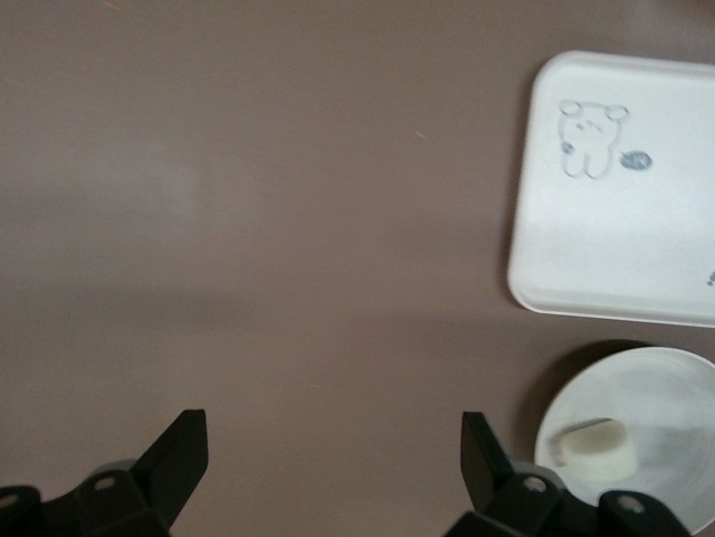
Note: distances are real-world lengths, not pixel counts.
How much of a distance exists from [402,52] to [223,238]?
220mm

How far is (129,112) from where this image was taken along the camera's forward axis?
363mm

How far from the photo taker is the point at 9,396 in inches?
15.55

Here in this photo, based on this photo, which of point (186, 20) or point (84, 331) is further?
point (84, 331)

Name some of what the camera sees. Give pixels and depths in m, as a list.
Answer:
- plate [670,392]: 0.402 m
- bun [596,446]: 0.410 m
- tray [625,189]: 0.377 m

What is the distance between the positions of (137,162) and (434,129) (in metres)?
0.255

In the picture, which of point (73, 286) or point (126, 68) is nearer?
point (126, 68)

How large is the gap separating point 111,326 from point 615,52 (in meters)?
0.502

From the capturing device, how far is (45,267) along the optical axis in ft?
1.244

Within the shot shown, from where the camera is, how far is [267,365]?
0.397 metres

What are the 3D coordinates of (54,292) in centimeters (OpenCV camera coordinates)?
(-27.3, 1.7, 38.2)

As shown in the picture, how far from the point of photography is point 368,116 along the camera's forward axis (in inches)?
14.50

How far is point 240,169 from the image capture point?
372 mm

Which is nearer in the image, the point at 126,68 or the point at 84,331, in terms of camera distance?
the point at 126,68

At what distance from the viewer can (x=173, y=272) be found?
1.256ft

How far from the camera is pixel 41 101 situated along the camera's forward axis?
14.15 inches

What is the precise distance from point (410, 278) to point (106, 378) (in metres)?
0.293

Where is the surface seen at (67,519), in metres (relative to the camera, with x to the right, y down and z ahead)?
(-0.068, 0.057, 0.099)
